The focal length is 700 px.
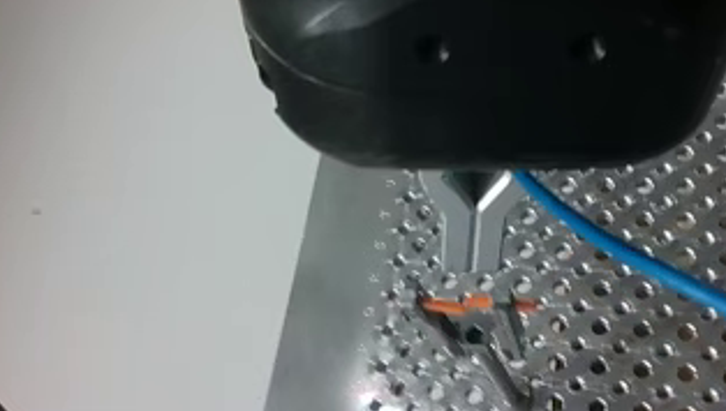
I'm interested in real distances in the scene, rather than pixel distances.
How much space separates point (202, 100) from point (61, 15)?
0.465 metres

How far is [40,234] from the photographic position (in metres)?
1.288

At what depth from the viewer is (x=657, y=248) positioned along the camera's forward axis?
353 millimetres

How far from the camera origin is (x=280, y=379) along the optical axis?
15.12 inches

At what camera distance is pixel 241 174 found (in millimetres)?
1210

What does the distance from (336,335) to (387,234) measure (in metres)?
0.064

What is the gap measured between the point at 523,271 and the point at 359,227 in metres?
0.100

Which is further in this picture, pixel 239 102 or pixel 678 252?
pixel 239 102

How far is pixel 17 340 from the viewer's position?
1082 millimetres

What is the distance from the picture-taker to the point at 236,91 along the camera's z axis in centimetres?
135.3

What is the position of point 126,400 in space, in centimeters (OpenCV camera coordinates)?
(-29.8, 24.7, 91.5)

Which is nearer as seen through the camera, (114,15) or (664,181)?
(664,181)

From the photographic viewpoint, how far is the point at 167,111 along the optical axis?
1.333 m

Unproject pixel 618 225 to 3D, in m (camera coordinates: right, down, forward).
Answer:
(0.135, 0.010, 0.364)

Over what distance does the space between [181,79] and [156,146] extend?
0.556 feet

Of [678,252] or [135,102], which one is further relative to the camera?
[135,102]

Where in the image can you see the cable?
(706, 296)

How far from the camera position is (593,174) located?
0.381 metres
